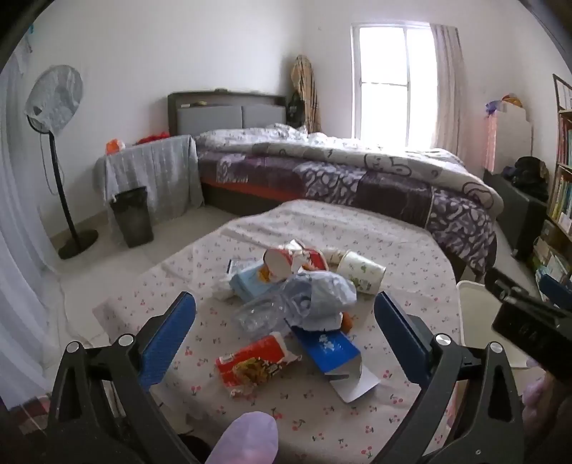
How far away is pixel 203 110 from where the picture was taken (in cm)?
159.9

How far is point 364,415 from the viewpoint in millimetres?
181

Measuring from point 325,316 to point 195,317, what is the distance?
21.2cm

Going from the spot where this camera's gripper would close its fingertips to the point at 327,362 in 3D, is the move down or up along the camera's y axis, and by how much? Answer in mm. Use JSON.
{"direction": "down", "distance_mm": 113}

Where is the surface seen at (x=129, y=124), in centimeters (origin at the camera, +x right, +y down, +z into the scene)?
(-122.4, -85.9, 124.3)

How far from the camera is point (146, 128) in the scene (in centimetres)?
137.0

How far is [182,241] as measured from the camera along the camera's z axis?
1.074 m

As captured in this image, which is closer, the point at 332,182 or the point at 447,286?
the point at 447,286

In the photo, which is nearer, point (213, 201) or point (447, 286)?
point (447, 286)

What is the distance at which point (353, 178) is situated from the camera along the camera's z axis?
762mm

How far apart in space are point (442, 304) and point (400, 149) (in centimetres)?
151.3

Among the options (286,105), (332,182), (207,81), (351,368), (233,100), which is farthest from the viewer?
(286,105)

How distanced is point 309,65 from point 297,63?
0.232 meters

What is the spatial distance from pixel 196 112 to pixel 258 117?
0.761m

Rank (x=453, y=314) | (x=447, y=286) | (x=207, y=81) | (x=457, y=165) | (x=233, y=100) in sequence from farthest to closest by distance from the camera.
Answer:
1. (x=233, y=100)
2. (x=207, y=81)
3. (x=457, y=165)
4. (x=447, y=286)
5. (x=453, y=314)

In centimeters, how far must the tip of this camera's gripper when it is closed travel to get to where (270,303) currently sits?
18.5

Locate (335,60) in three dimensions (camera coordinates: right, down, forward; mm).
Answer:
(666, -2318, 2223)

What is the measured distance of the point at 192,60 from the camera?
1414 millimetres

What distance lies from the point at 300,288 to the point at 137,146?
4.365ft

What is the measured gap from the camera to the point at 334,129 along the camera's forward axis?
8.928 ft

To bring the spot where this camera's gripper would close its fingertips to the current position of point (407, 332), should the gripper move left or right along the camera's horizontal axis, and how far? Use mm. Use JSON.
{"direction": "right", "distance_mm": 49}

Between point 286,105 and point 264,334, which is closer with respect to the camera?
point 264,334

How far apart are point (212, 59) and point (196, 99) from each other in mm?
522

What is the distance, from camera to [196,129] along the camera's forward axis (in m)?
1.606

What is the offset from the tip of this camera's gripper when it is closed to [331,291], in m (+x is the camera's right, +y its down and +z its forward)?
(0.053, 0.033, 0.119)

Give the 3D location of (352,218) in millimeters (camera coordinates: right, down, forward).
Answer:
(194, -44, 627)

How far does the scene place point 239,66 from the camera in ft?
5.936
